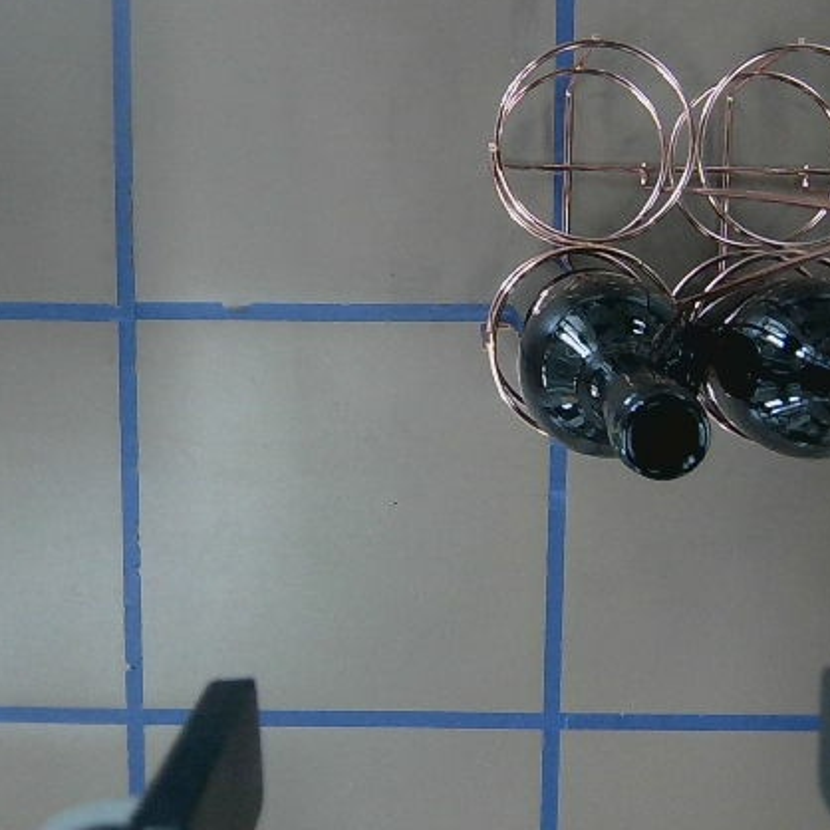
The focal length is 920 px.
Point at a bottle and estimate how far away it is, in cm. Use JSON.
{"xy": [652, 412], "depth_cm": 26.6}
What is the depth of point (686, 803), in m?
0.54
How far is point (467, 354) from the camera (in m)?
0.52
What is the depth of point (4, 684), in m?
0.54
